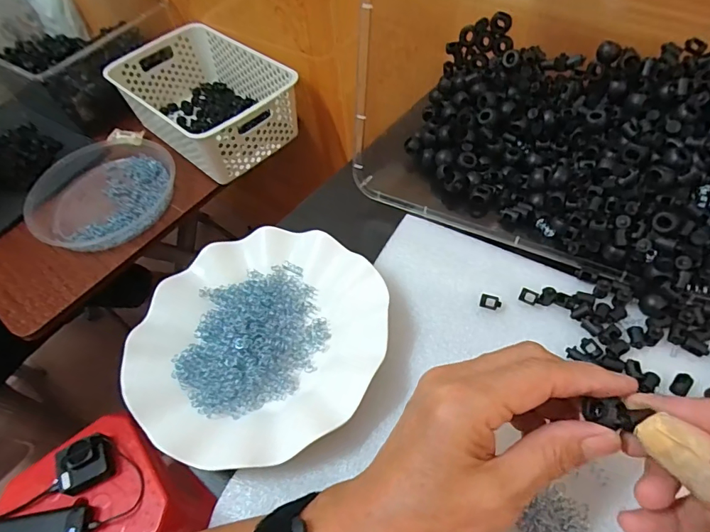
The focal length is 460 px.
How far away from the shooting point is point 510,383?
0.642ft

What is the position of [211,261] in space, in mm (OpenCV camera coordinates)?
(-118, -3, 372)

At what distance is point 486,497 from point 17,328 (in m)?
0.691

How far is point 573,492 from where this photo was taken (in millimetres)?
258

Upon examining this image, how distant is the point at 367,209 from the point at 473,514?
0.274 m

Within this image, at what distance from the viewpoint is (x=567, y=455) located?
200mm

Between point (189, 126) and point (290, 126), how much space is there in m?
0.221

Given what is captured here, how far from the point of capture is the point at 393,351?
0.986ft

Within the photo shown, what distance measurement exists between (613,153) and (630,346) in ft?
0.490

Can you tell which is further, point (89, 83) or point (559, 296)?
point (89, 83)

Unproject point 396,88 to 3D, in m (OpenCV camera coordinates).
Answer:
(0.057, -0.246, 0.639)

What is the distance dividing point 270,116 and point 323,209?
14.78 inches

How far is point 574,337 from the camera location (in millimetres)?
314

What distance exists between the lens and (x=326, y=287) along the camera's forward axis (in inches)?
13.86

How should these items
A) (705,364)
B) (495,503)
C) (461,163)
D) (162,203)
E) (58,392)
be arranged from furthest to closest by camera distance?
(58,392) → (162,203) → (461,163) → (705,364) → (495,503)

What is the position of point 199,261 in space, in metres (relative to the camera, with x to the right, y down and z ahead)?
(-0.127, -0.003, 0.372)

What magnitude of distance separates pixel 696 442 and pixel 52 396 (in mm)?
1352

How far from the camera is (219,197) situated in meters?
1.287

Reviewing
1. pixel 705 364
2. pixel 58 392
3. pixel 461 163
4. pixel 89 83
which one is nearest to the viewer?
pixel 705 364

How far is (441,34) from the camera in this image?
55.0 centimetres

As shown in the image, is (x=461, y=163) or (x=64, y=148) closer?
(x=461, y=163)

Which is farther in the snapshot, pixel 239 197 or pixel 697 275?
pixel 239 197

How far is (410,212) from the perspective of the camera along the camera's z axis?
39.5 centimetres
